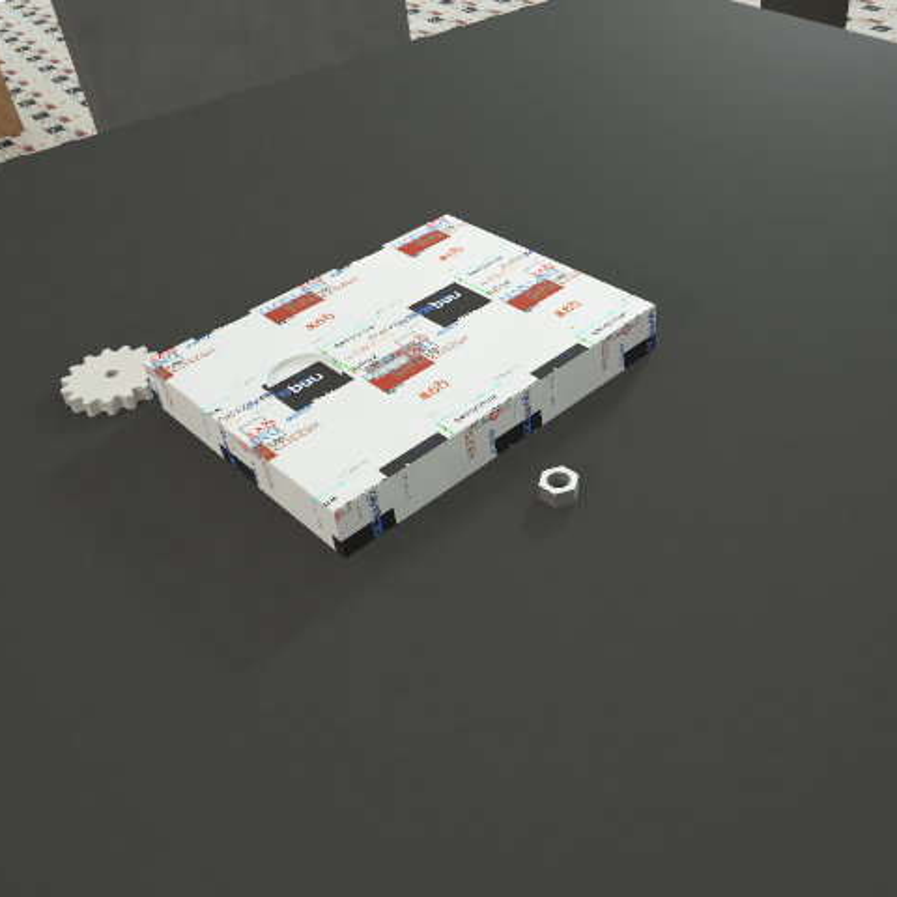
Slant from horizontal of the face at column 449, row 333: 0°
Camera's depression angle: 40°
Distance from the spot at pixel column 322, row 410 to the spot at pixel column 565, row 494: 4.7 inches
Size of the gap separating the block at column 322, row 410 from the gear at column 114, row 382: 0.3 inches
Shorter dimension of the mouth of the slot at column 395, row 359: 0.5 inches
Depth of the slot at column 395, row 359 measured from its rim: 0.2 inches
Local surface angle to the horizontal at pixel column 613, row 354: 90°
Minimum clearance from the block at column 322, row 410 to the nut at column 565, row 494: 1.2 inches
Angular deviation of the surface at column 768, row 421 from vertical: 90°
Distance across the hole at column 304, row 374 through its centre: 1.4 inches
